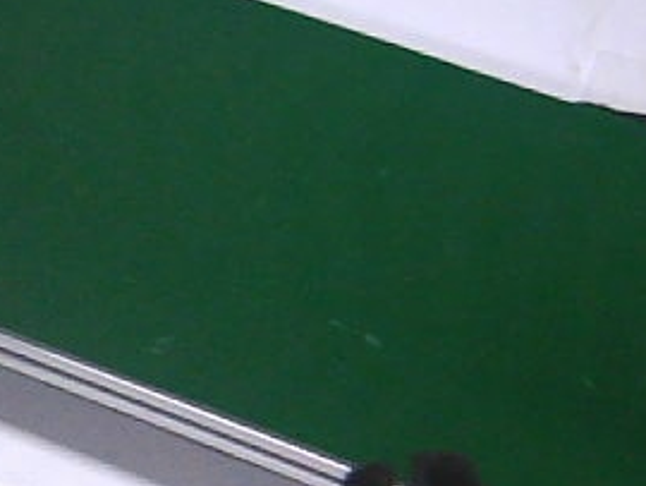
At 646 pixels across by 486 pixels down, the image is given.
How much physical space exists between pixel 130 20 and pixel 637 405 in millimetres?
209

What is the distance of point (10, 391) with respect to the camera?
0.40 m

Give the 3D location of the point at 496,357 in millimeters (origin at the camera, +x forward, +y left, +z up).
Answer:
(333, -49, -33)

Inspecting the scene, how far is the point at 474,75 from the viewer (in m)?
0.39

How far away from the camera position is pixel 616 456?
0.32 m

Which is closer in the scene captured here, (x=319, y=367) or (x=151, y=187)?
(x=319, y=367)

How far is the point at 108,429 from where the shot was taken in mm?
395

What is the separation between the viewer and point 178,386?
327 mm

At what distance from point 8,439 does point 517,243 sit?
178 millimetres

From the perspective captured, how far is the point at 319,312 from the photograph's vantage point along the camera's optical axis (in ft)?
1.12

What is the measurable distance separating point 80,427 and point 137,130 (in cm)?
10.0

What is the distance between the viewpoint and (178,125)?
378 mm

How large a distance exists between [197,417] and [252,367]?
0.02m

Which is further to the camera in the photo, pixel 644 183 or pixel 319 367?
pixel 644 183

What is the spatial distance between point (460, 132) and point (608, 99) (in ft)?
0.42

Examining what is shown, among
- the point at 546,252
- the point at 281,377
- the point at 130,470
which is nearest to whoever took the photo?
the point at 281,377

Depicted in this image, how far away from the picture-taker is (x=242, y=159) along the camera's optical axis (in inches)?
14.61

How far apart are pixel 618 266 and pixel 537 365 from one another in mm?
43

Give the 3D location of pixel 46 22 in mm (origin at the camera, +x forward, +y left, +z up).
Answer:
(401, 92, 74)

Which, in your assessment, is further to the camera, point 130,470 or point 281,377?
point 130,470

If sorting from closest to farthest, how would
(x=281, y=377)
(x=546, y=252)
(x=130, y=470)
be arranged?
1. (x=281, y=377)
2. (x=546, y=252)
3. (x=130, y=470)

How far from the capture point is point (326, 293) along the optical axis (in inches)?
13.56

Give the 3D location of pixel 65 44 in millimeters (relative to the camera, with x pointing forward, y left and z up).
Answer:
(397, 85, 66)
